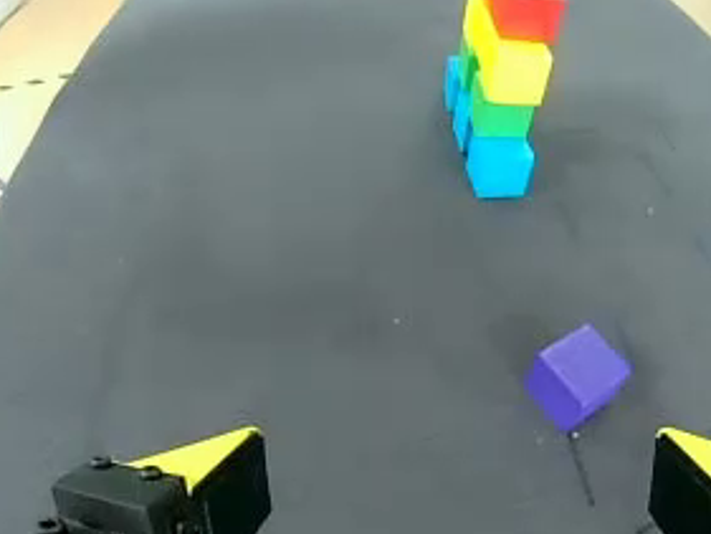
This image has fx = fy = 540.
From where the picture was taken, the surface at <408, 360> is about 239 millimeters away.
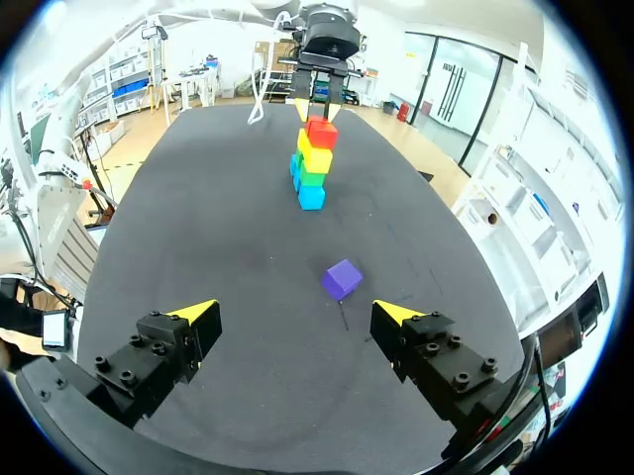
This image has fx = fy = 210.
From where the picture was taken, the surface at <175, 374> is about 50 millimeters away.
